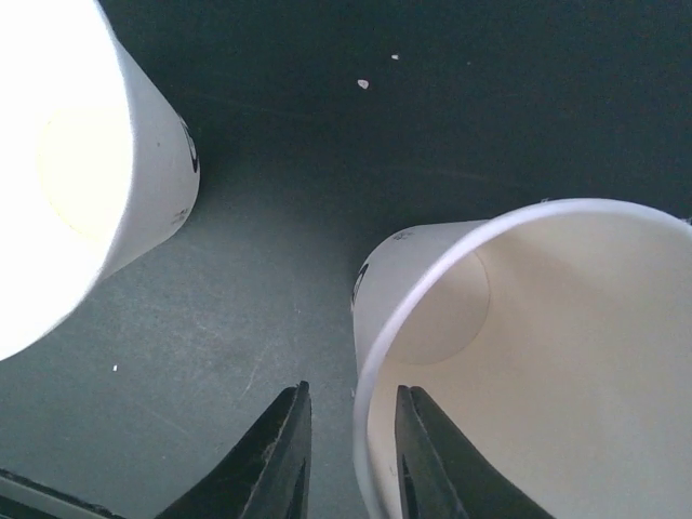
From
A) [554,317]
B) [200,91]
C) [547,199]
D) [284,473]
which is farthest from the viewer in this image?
[547,199]

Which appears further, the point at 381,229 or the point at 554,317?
the point at 381,229

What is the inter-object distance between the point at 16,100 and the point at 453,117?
6.90 inches

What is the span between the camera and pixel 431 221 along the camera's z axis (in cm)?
18.9

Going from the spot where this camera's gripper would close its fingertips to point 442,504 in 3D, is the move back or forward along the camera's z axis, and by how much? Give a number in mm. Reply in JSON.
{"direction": "back", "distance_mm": 38}

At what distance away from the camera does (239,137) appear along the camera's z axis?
0.576ft

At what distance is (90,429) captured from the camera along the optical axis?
0.615 feet

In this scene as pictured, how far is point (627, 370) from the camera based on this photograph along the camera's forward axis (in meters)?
0.11

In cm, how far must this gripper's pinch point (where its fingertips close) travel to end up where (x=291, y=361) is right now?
10.1

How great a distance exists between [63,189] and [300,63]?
0.11 m

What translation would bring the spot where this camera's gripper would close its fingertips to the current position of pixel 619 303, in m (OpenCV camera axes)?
(0.070, -0.022, 0.015)

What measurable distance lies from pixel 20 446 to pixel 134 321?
77mm

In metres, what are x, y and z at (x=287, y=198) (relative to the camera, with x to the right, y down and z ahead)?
(-0.023, -0.027, 0.181)

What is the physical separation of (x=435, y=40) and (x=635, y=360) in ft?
0.47

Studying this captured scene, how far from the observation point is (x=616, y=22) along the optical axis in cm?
18.4

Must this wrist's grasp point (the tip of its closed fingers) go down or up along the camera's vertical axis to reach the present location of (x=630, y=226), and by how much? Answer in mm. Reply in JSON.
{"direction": "up", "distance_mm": 40}

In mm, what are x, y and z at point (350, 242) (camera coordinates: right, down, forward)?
(4, -8, 187)

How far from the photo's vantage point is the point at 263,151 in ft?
0.58

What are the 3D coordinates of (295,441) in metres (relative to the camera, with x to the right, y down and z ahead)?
(-0.008, 0.033, 0.077)

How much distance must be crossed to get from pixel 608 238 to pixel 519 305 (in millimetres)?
68

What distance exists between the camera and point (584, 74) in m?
0.19

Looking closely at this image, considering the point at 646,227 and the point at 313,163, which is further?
the point at 313,163

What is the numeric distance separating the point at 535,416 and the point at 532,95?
134 mm

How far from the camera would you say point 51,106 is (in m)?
0.16

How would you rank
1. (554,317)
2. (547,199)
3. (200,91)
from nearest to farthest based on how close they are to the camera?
1. (554,317)
2. (200,91)
3. (547,199)

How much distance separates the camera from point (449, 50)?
179 millimetres
